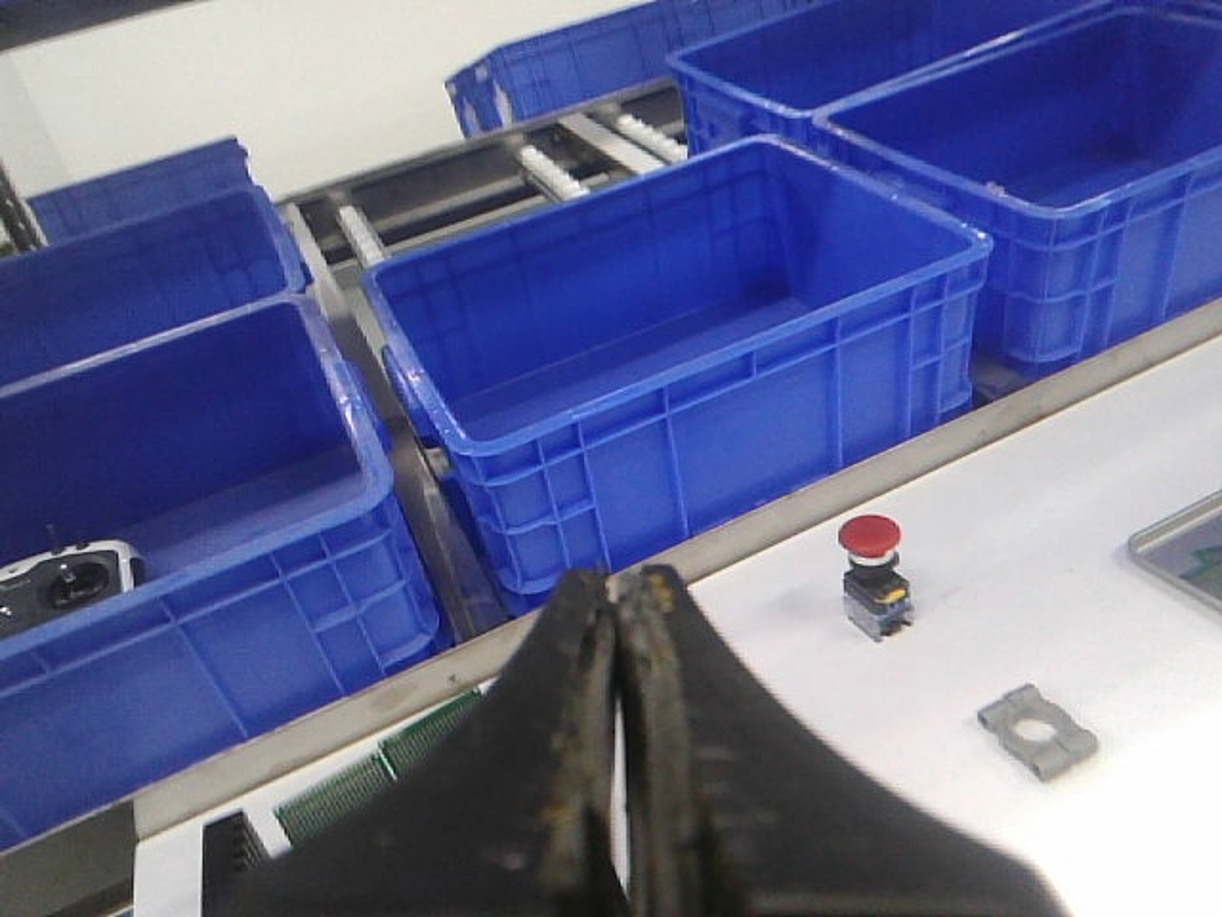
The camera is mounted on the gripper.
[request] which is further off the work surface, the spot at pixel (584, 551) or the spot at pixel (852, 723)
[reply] The spot at pixel (584, 551) is higher.
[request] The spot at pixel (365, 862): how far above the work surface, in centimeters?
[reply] It's 40.8 cm up.
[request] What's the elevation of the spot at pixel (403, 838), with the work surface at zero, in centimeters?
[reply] Its height is 40.6 cm.
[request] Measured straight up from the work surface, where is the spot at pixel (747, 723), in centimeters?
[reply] Its height is 39.1 cm.
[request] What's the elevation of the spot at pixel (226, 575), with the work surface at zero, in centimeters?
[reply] It's 16.9 cm up.
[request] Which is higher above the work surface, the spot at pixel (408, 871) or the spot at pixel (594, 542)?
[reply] It's the spot at pixel (408, 871).
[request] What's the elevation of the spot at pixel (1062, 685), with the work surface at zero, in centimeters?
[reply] It's 0.0 cm up.
